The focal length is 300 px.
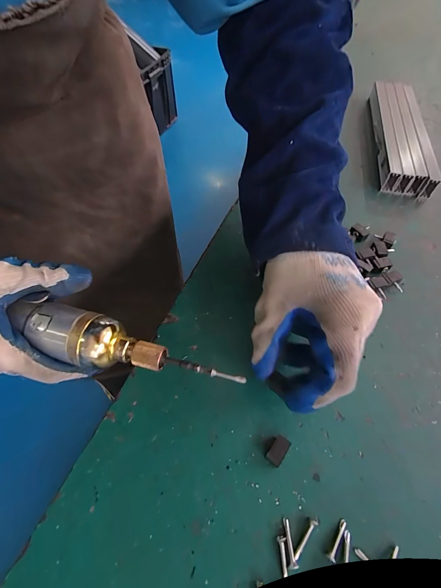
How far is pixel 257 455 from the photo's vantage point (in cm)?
22.1

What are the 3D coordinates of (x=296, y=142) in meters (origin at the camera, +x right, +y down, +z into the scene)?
(0.055, -0.110, 0.215)

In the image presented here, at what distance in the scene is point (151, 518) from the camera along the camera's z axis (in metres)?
0.199

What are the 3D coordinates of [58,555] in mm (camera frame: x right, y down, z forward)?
(-102, 165, 187)

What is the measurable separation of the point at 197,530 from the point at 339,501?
9.9 centimetres

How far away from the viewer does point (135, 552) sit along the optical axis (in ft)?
0.619

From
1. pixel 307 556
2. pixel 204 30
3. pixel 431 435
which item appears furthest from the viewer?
pixel 204 30

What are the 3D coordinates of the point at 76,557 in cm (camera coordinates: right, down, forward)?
(-9.0, 16.6, 18.7)

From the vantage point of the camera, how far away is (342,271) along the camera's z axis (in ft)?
0.629

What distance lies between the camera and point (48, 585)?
18.0 cm

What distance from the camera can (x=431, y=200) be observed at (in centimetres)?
38.7

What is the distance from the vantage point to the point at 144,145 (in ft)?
1.364

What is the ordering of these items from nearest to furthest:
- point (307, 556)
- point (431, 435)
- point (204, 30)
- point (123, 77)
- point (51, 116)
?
point (307, 556), point (431, 435), point (204, 30), point (51, 116), point (123, 77)

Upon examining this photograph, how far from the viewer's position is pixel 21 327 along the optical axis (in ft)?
0.711

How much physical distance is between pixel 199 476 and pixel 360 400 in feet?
0.461

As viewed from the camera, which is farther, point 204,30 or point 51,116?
point 51,116

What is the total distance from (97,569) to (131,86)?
46.5 cm

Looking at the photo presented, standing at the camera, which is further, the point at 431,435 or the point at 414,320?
the point at 414,320

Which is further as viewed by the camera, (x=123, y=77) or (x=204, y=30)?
(x=123, y=77)

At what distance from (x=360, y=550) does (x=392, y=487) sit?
4.7 cm

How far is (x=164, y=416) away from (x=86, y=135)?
0.317 metres

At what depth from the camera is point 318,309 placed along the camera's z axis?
0.184m

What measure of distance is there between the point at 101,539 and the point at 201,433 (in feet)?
0.290
